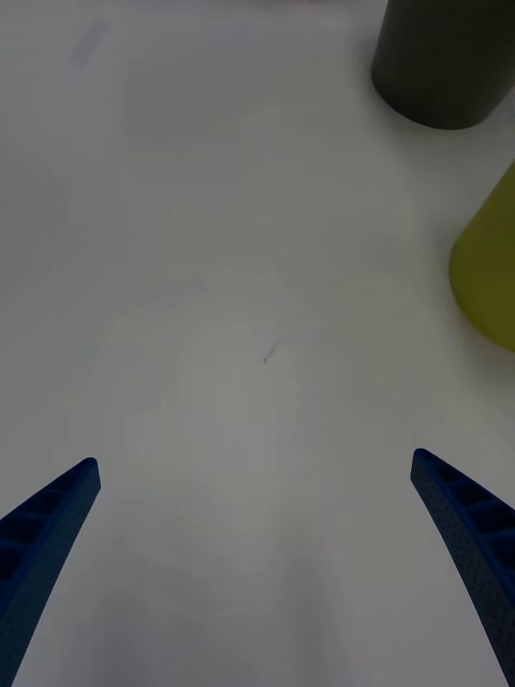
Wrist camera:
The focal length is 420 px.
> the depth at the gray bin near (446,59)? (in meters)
0.421 m.
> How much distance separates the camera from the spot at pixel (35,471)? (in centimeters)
29.8 cm.
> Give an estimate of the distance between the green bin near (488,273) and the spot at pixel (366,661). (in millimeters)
310 mm.
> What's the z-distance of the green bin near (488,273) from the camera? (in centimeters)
35.5 cm.
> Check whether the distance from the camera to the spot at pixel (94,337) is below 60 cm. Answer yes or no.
Yes.
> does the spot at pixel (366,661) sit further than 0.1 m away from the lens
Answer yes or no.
Yes.
